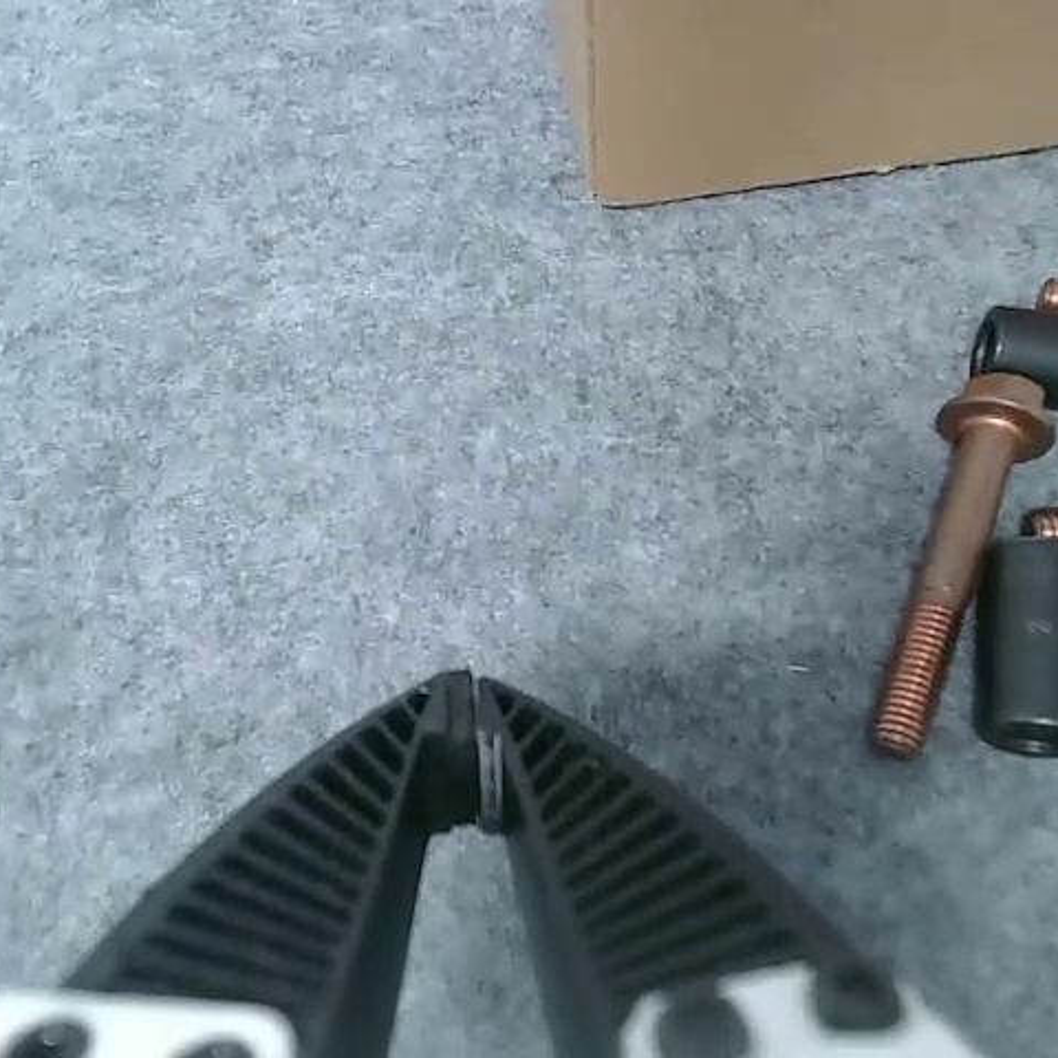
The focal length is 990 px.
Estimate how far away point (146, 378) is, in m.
0.217
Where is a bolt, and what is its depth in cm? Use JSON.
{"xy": [957, 563], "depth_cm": 17.6}
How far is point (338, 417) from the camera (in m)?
0.210
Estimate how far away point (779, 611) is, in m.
0.185
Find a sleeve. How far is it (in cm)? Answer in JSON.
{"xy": [1043, 644], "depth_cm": 16.3}
